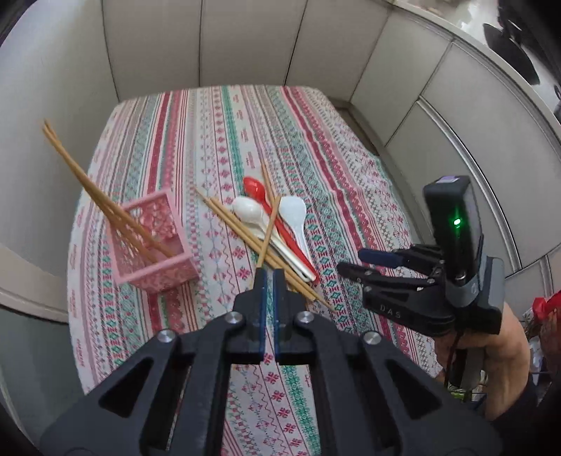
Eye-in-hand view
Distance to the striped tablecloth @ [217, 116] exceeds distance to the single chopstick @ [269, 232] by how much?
4.9 inches.

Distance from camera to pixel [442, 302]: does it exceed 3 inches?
Yes.

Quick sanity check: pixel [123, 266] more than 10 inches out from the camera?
No.

